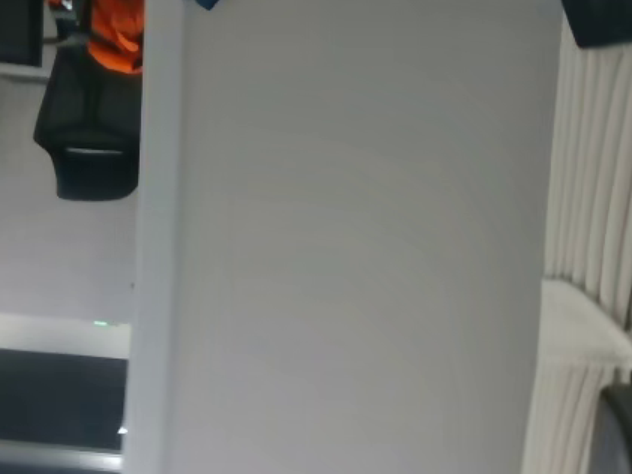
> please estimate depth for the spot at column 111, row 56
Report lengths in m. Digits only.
3.3
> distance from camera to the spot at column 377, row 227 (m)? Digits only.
1.5
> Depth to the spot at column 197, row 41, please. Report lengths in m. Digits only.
1.5
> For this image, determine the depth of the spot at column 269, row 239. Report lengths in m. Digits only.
1.5
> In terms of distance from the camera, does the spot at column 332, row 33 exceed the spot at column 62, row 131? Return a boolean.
False
